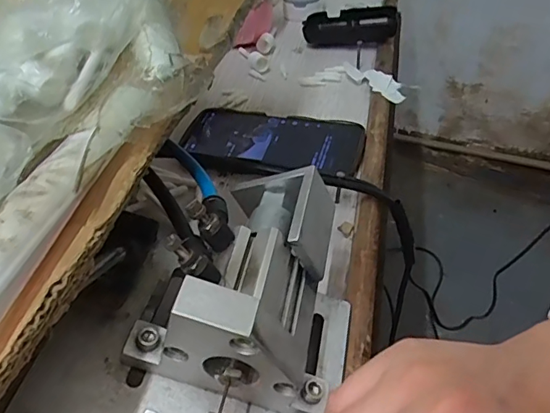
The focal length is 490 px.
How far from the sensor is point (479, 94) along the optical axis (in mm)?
1373

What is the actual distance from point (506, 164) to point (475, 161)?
0.287 feet

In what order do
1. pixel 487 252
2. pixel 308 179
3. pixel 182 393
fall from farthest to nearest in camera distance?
pixel 487 252 > pixel 308 179 > pixel 182 393

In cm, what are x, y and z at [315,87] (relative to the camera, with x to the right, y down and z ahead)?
(4.4, -13.2, 54.8)

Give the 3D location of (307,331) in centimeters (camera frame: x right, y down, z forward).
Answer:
(1.7, 6.5, 25.8)

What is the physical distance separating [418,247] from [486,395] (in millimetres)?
1187

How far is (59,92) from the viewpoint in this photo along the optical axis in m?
0.274

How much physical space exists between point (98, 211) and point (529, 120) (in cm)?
139.3

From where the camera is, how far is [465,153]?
1.512m

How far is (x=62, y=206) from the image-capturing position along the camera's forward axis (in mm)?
203

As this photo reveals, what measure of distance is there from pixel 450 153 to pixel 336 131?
1.195m

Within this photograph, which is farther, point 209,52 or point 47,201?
point 209,52

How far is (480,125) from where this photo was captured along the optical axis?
56.79 inches

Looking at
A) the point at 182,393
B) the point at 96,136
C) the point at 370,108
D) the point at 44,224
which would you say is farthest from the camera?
the point at 370,108

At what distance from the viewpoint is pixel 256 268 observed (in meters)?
0.243

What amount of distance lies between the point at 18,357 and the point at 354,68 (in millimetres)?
471

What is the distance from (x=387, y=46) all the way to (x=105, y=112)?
425 millimetres

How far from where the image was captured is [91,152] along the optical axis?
0.738ft

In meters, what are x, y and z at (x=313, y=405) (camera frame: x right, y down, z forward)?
(0.020, 0.103, 0.258)

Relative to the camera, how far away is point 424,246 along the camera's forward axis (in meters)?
1.319

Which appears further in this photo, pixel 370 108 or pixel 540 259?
pixel 540 259

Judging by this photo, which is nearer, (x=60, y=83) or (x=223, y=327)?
(x=223, y=327)

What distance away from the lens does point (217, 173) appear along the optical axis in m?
0.450
